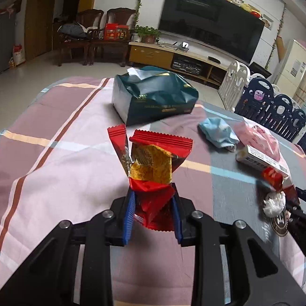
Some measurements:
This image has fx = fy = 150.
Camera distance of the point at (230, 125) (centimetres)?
Approx. 32.8 cm
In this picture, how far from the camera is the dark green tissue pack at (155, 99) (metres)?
Approx. 0.227 m
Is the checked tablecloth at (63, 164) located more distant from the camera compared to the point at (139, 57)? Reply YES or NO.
NO
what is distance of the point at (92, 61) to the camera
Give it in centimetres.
Approx. 176.0 cm
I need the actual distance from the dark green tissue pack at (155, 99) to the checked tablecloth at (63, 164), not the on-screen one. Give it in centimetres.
Approx. 17.3 cm
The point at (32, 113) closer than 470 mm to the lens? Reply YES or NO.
YES
